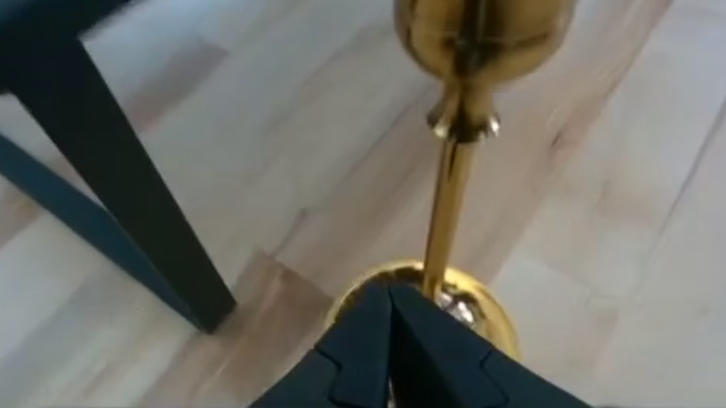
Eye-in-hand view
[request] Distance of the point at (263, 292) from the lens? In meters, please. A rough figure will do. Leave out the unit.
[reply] 0.21
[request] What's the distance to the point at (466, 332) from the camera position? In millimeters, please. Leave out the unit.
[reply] 79
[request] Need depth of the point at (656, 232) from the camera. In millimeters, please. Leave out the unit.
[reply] 231
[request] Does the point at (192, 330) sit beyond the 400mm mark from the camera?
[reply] no
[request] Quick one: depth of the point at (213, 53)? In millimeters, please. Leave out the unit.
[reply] 306
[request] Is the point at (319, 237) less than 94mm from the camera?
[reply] no
